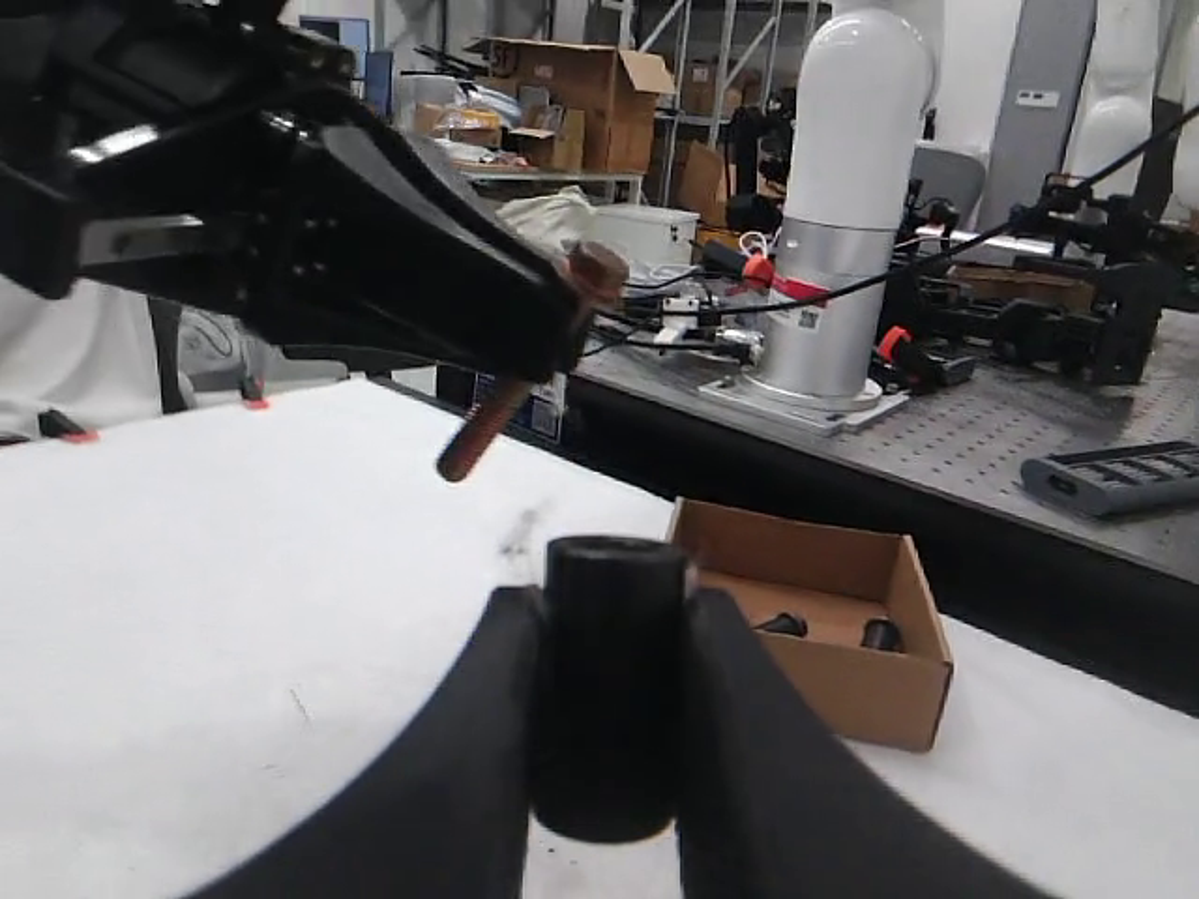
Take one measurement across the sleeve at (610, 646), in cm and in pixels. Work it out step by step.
Real span ≈ 3.6 cm
Endpoints: (598, 843), (617, 537)
Span in the image = √((617 - 598)² + (843 - 537)²) = 307 px
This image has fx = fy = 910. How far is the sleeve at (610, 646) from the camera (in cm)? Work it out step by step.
Distance = focal length × real span / span in the image = 910 × 3.6 / 307 = 10.7 cm
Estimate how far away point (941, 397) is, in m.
0.877
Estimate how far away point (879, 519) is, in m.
0.680
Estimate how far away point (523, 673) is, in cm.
9.4
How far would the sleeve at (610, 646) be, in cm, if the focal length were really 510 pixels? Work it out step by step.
Distance = focal length × real span / span in the image = 510 × 3.6 / 307 = 6.0 cm
